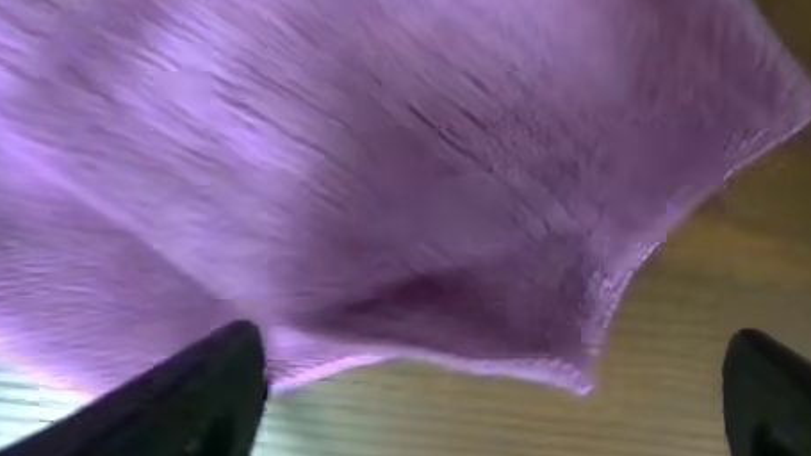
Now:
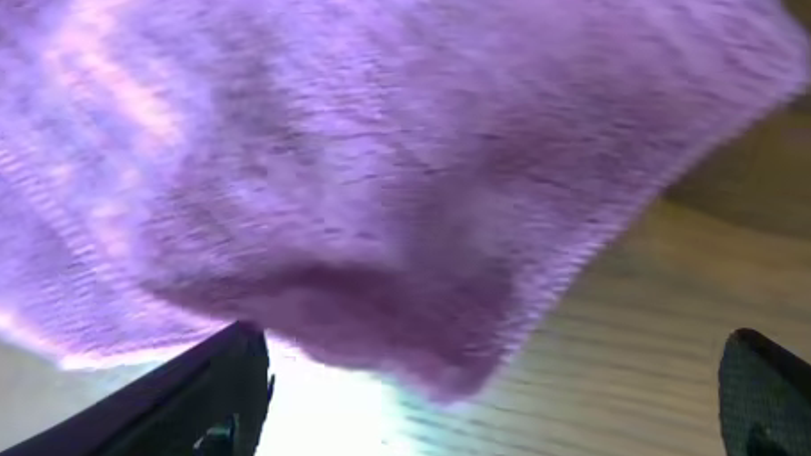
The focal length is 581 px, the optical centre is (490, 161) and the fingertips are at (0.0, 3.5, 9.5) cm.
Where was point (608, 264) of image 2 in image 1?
[648, 266]
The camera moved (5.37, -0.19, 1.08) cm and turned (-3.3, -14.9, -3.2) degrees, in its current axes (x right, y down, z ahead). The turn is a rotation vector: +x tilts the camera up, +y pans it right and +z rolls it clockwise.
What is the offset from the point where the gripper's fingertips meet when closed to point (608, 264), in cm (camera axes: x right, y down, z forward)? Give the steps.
Match in image 1: (648, 266)
Lens distortion: small
Corrected for the turn = (648, 266) rotated by (3.3, 14.9, 3.2) degrees = (818, 255)
Disparity in x = 818 - 608 = 210 px
Pixels from centre = 818 - 490 = 328 px
Depth = (focal length * move right - pixels from centre * move ahead) / disparity = (581 * 5.37 - 328 * 1.08) / 210 = (3119.97 - 354.24) / 210 = 2765.73 / 210 = 13.2 cm
Right of the camera = (x - centre x) * depth / focal length = (608 - 490) * 13.2 / 581 = 2.7 cm
Down from the camera = (y - centre y) * depth / focal length = (264 - 161) * 13.2 / 581 = 2.3 cm
From the fingertips = (right, down, depth) - fingertips = (2.7, 2.3, 13.2) - (0.0, 3.5, 9.5) = (2.7, -1.2, 3.7) cm
Between the fingers? no
